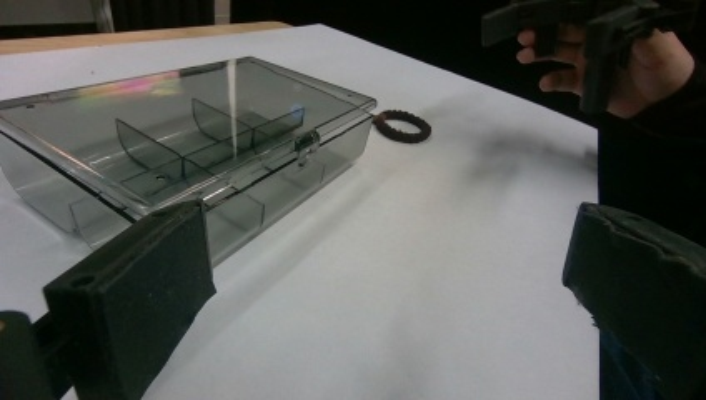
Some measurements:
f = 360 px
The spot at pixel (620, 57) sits 0.292 meters from the camera.
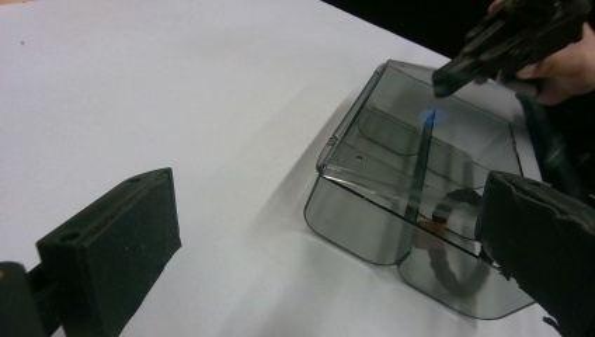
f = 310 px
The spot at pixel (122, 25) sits 0.296 meters from the camera.
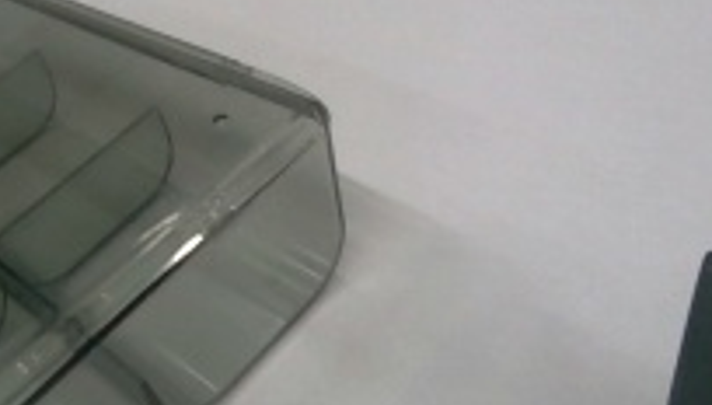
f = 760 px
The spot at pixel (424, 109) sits 0.222 meters from the camera.
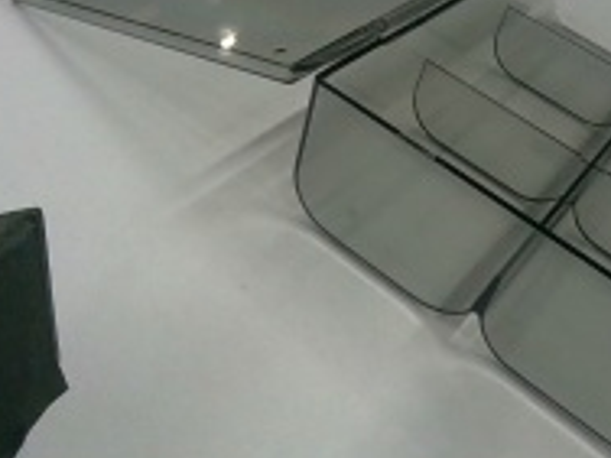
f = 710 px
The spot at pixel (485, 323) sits 0.174 meters from the camera.
